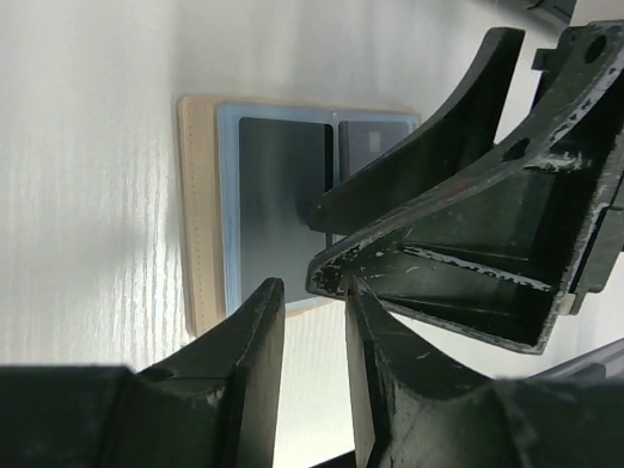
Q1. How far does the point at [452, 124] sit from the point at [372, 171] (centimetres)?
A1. Around 3.9 centimetres, point to point.

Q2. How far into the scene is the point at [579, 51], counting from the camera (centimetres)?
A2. That's 13.2 centimetres.

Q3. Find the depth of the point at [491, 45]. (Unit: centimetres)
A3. I'd estimate 19.5 centimetres.

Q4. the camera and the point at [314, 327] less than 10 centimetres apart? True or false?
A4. False.

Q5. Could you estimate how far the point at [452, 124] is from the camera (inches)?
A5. Close to 7.9 inches.

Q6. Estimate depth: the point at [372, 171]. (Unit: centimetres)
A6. The point at [372, 171] sits about 20.9 centimetres away.

